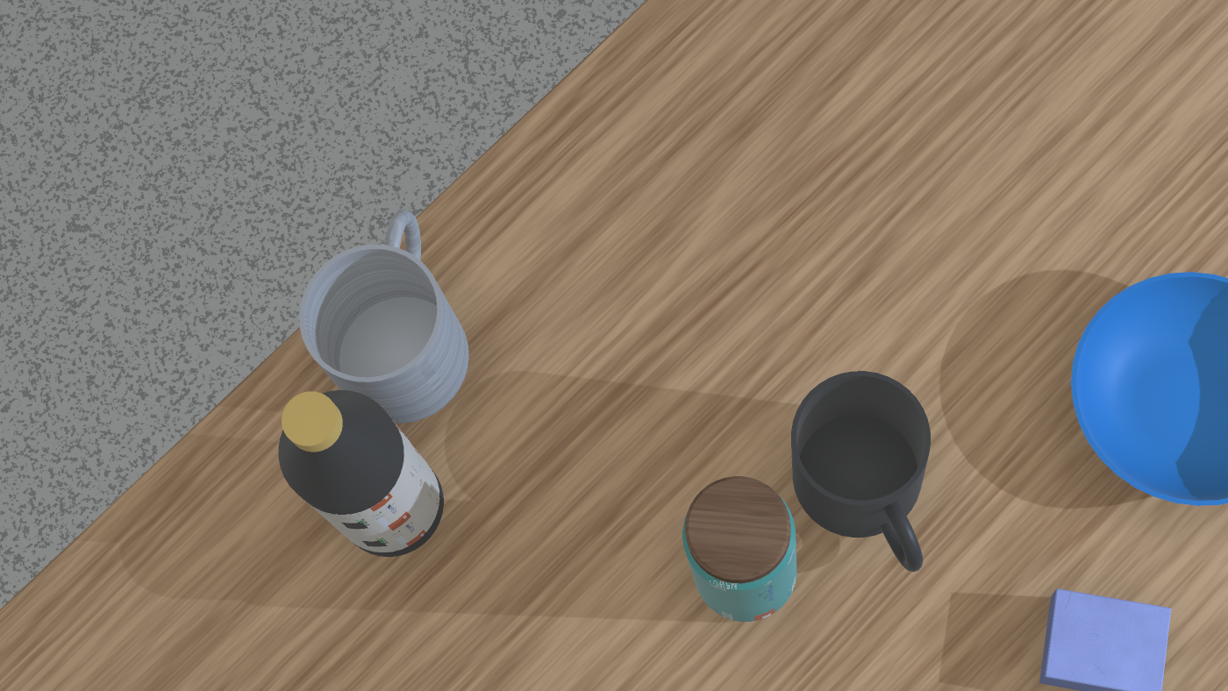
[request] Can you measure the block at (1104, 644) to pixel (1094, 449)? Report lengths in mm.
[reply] 115
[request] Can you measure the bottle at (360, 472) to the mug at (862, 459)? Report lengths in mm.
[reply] 324
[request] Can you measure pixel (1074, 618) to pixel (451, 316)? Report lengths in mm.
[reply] 414
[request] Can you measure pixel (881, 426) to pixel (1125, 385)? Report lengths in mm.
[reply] 152
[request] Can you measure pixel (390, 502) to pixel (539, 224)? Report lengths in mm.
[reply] 246
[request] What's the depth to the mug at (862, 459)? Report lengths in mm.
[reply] 1204
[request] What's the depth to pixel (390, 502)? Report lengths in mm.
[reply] 1115
